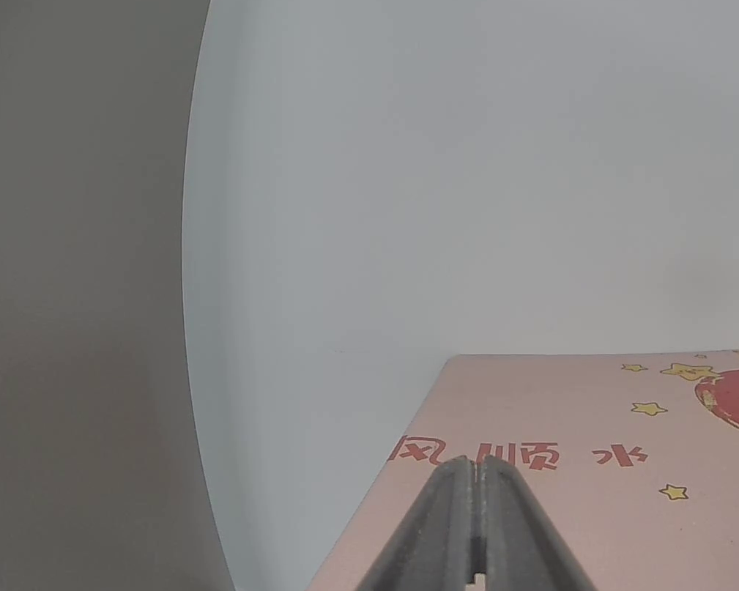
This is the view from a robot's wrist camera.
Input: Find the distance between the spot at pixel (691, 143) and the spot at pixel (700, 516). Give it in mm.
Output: Estimated: 575 millimeters.
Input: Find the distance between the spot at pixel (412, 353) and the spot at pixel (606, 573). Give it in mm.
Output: Estimated: 477 millimeters.
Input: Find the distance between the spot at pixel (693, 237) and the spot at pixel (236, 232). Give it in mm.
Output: Estimated: 772 millimeters.
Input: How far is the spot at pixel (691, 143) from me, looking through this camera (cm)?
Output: Close to 43.5 centimeters.
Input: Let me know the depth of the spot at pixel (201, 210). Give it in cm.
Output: Roughly 71.2 centimeters from the viewpoint.
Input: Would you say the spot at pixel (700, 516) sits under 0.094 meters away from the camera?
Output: No.
